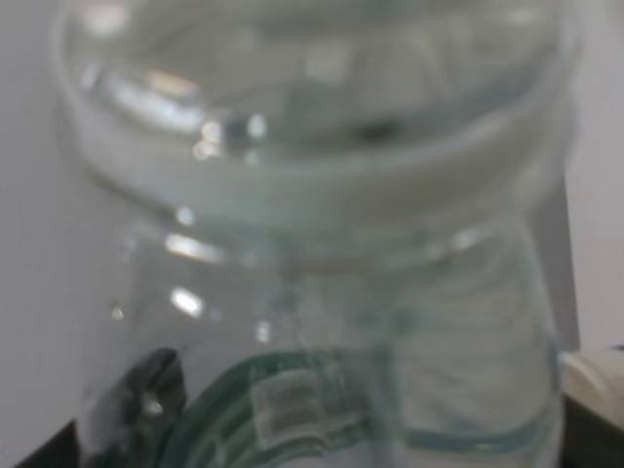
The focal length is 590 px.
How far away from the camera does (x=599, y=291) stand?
0.350m

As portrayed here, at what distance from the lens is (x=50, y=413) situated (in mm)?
260

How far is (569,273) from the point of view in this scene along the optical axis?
367 mm

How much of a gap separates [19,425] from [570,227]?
1.053 feet

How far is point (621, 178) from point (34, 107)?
12.42 inches

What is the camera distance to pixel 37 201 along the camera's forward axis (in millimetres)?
273

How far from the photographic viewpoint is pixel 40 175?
27.6cm

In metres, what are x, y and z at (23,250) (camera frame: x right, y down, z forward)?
(-0.127, 0.009, 0.266)

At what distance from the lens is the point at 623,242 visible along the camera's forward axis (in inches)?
13.41

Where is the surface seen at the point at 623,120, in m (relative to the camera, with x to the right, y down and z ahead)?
(0.180, -0.063, 0.344)

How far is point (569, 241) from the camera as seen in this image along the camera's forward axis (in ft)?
1.221

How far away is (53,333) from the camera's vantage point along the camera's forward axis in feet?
0.872

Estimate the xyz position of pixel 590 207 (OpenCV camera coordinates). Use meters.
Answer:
(0.169, -0.014, 0.362)

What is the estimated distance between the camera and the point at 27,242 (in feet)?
0.876
